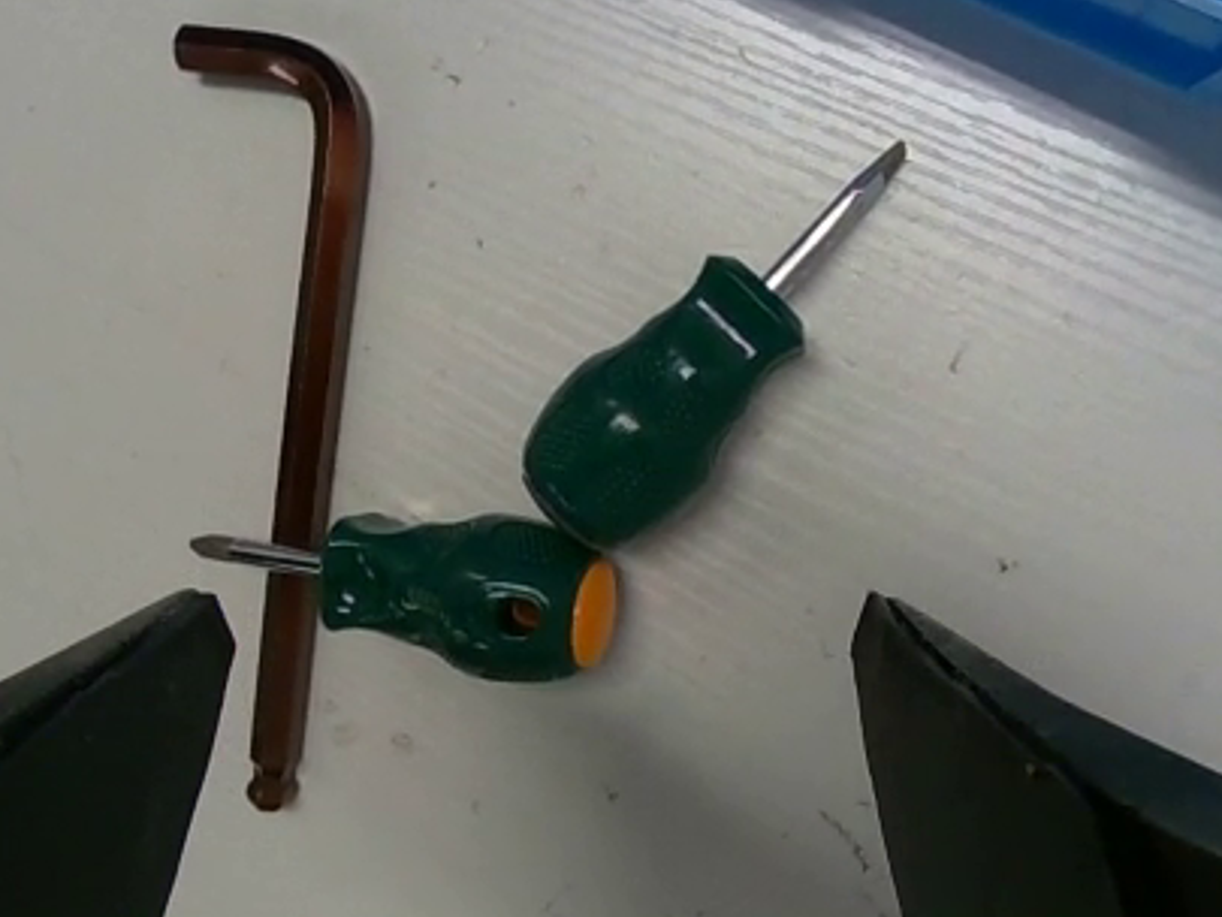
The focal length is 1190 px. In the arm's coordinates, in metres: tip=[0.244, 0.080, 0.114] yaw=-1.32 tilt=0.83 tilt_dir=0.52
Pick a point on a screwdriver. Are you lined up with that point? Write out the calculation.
Screwdriver: pixel (626, 441)
Where the gripper would land if lowered straight down: (698, 523)
Error right in the picture ≈ -0.009 m
Error up in the picture ≈ 0.019 m
Picture right, in the arm's axes = (cos(yaw), sin(yaw)) = (cos(-1.32), sin(-1.32)) = (0.248, -0.969)
Picture up, in the arm's axes = (-sin(yaw), cos(yaw)) = (0.969, 0.248)
Move = error right * picture right + error up * picture up = -0.009 * (0.248, -0.969) + 0.019 * (0.969, 0.248) = (0.016, 0.013) m
Goal = tip + move = (0.244, 0.080) + (0.016, 0.013) = (0.260, 0.093) m
Length of the move = sqrt(0.016^2 + 0.013^2) = 0.021 m
Lined up (within 0.02 m)? 0.021 >= 0.02, so no
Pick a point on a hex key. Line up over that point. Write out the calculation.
Hex key: pixel (257, 58)
Where the gripper would land if lowered straight down: (698, 523)
Error right in the picture ≈ -0.097 m
Error up in the picture ≈ 0.099 m
Picture right, in the arm's axes = (cos(yaw), sin(yaw)) = (cos(-1.32), sin(-1.32)) = (0.248, -0.969)
Picture up, in the arm's axes = (-sin(yaw), cos(yaw)) = (0.969, 0.248)
Move = error right * picture right + error up * picture up = -0.097 * (0.248, -0.969) + 0.099 * (0.969, 0.248) = (0.072, 0.119) m
Goal = tip + move = (0.244, 0.080) + (0.072, 0.119) = (0.316, 0.199) m
Length of the move = sqrt(0.072^2 + 0.119^2) = 0.139 m
Lined up to begin with (within 0.02 m)? 0.139 >= 0.02, so no
